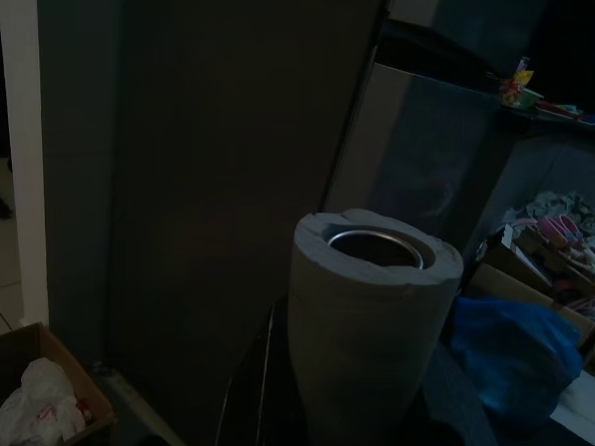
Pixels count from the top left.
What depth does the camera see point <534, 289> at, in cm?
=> Roughly 118.6 cm.
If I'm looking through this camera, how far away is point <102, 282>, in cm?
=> Roughly 87.7 cm.
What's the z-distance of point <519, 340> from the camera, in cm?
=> Roughly 109.8 cm.
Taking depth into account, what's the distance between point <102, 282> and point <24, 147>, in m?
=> Roughly 0.317 m.
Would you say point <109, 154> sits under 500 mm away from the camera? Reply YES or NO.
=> NO.
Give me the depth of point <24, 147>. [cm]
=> Roughly 70.9 cm.
